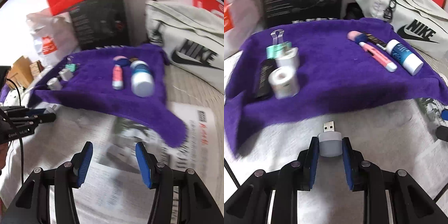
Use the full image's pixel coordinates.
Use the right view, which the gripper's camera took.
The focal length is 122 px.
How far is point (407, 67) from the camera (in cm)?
17.8
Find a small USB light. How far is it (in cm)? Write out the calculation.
Pixel: (329, 144)
Endpoints: (318, 140), (341, 138)
Size in pixels = sqrt((341 - 318)^2 + (140 - 138)^2) = 23 px
True size ≈ 2.2 cm
Distance = focal length * true size / size in pixels = 122 * 2.2 / 23 = 11.7 cm
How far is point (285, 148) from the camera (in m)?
0.122
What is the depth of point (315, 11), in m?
0.241
